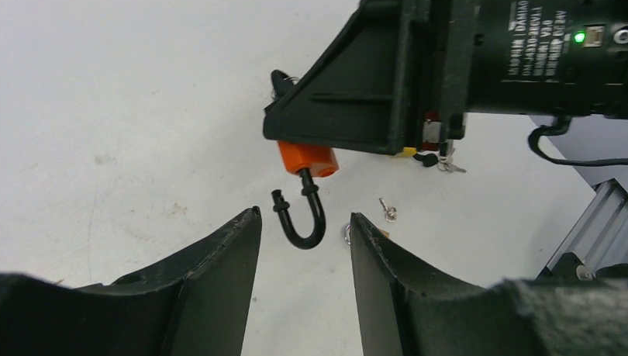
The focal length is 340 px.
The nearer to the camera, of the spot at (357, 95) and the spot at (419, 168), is the spot at (357, 95).
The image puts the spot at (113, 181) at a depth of 35.6 centimetres.
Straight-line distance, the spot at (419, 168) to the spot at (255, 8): 34.4 centimetres.
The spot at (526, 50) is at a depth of 13.3 centimetres.
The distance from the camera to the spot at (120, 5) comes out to 44.0 centimetres.
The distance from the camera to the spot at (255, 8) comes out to 50.8 centimetres.
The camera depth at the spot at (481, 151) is 53.4 centimetres.
